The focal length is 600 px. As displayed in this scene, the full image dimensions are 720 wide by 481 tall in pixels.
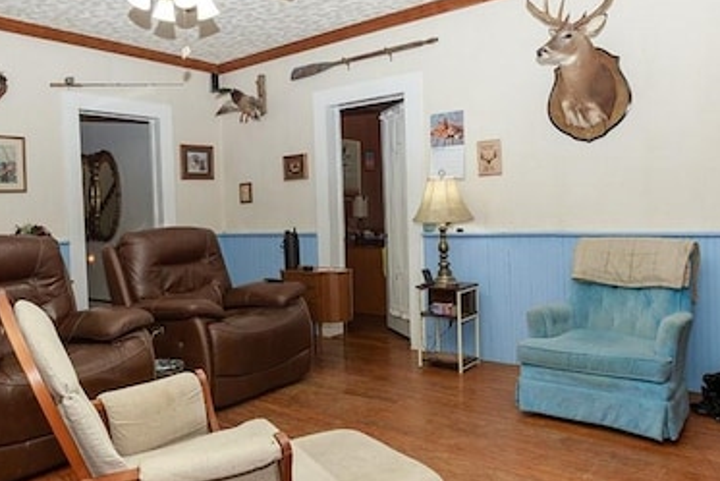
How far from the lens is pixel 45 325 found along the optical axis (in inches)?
57.8

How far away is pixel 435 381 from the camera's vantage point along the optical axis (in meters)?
3.93

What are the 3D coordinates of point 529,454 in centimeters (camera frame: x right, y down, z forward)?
(75, 96, 278)

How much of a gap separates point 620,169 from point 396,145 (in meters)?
2.05

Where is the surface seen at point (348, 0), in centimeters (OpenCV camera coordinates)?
(-10, -169, 426)

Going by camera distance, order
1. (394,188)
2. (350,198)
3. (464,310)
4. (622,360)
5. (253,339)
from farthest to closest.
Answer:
(350,198) > (394,188) > (464,310) > (253,339) > (622,360)

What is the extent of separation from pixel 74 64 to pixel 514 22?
3370 millimetres

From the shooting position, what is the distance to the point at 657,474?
2.59 meters

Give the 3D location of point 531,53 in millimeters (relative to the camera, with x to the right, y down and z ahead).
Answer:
(1092, -1211, 4026)

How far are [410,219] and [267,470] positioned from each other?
3497 millimetres

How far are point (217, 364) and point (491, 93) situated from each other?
8.39 feet

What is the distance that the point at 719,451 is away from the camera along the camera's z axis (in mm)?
2823

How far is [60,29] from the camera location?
14.8 ft

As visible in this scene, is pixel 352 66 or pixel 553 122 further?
pixel 352 66

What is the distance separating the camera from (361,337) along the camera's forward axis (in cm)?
532

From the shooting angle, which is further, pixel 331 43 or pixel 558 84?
pixel 331 43

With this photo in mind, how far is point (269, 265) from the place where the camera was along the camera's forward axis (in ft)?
18.6

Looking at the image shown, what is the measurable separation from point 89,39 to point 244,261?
2415mm

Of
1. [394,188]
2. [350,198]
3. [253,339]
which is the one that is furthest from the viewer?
[350,198]

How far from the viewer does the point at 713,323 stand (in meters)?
3.54

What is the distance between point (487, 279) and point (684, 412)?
154 cm

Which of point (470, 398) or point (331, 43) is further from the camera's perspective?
point (331, 43)

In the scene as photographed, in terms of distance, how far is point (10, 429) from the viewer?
7.70ft
